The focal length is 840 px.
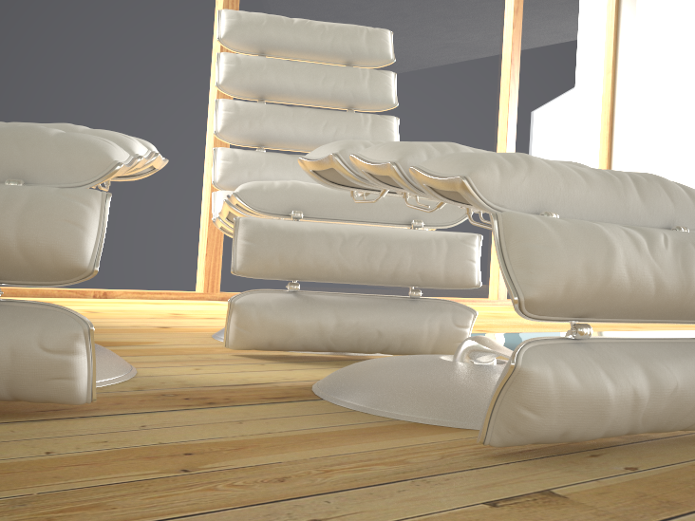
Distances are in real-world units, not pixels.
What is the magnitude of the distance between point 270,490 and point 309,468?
0.33ft

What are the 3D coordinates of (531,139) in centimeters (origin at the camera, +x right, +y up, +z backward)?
(107, 71, -492)

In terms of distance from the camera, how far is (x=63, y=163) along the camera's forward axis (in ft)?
3.87

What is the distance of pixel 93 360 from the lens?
1.11 meters

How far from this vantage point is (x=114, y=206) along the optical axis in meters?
3.31

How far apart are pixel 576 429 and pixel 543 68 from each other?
4.23 meters

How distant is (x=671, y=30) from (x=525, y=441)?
5.21 metres

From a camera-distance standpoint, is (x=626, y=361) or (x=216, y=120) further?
(x=216, y=120)

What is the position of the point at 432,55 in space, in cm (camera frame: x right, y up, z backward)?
(45, 108, -438)

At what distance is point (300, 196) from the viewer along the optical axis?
6.18 feet

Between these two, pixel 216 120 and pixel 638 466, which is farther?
pixel 216 120

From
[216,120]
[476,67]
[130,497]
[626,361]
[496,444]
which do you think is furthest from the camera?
[476,67]

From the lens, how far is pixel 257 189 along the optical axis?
1863mm

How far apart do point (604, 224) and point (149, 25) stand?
8.84 feet

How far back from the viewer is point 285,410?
1.25 m

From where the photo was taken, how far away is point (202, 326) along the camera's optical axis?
2418 mm

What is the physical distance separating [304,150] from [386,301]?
2.57 feet

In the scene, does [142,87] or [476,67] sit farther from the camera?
[476,67]

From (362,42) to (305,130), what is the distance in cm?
38

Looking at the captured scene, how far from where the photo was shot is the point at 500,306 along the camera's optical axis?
4698 millimetres

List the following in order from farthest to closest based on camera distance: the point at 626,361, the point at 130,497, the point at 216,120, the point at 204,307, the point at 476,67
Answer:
the point at 476,67, the point at 204,307, the point at 216,120, the point at 626,361, the point at 130,497

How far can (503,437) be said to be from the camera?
1028mm

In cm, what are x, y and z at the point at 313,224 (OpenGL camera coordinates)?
(-7, 8, -182)
